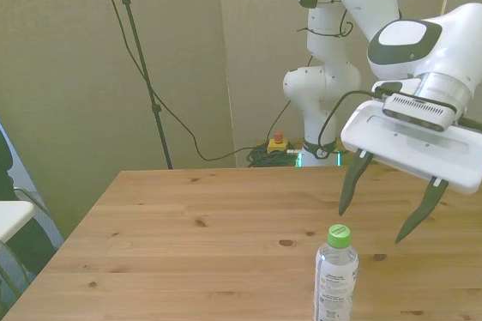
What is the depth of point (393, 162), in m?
0.492
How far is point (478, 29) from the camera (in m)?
0.448
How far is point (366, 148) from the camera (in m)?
0.487
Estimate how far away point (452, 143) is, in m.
0.439
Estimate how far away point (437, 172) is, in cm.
43.4
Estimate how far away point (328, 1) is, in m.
0.793
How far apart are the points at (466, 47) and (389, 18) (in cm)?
24.7
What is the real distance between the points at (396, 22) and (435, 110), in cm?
16.2
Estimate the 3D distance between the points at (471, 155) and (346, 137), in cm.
16.6
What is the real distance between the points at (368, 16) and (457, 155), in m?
0.369
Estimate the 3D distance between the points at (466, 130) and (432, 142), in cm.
4.2
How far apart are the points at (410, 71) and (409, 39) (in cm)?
4.5
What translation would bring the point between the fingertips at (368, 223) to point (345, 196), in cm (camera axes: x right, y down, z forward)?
-2.9, -3.7, 1.5
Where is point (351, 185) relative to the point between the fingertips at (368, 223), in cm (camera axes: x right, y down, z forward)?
-2.0, -5.3, 1.7
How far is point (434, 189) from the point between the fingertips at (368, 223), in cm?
9.6
